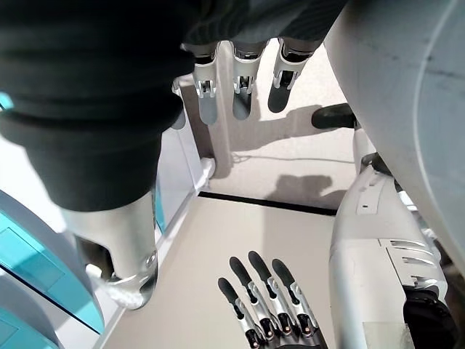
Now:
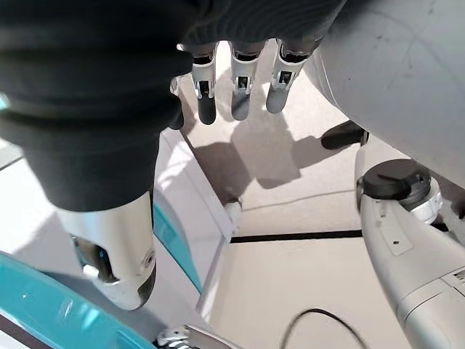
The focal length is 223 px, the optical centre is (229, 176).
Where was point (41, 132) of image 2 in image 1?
on the gripper
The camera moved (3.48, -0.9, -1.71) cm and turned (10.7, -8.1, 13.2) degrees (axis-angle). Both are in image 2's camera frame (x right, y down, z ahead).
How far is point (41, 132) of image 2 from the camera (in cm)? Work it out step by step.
Same point in image 1: it moves with the camera, so can't triangulate
Depth ≈ 4.7 cm
